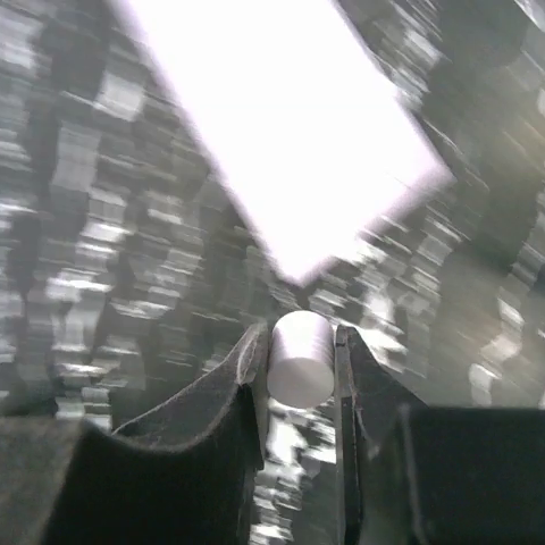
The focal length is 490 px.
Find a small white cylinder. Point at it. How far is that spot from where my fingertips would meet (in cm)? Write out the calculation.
Where the fingertips would meet: pixel (304, 335), depth ~ 14.9 cm
Small white cylinder: pixel (301, 361), depth ~ 12.7 cm
Forward = object depth - fingertip depth = 12.7 - 14.9 = -2.2 cm
Right of the fingertips ~ 0.0 cm
Down from the fingertips ~ 0.4 cm
Straight-line distance = sqrt(forward**2 + right**2 + down**2) = sqrt((-2.2)**2 + 0.0**2 + 0.4**2) = 2.2 cm
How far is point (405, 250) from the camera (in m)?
0.259
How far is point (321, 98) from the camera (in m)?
0.264
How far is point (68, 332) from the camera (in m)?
0.407
